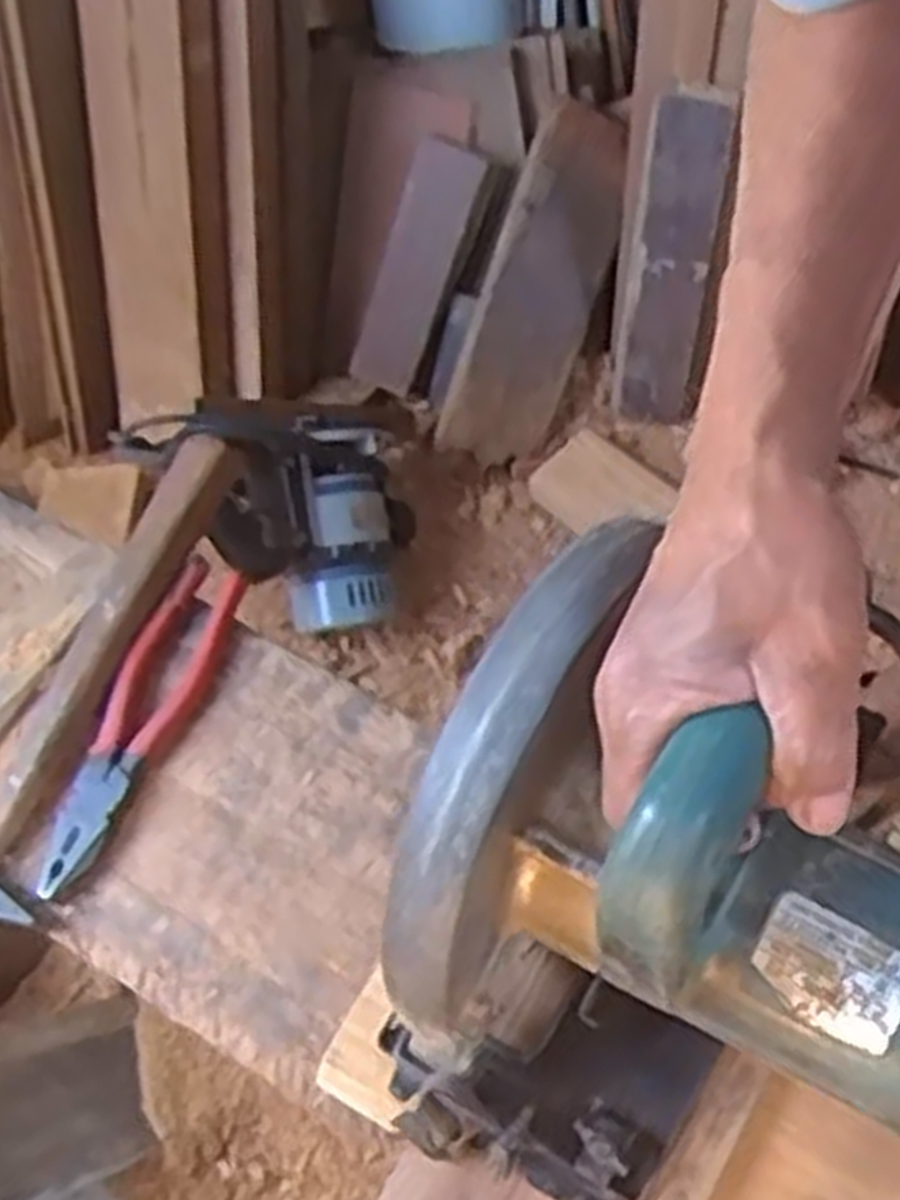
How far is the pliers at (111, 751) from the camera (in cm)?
67.1
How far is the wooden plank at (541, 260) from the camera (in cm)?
142.4
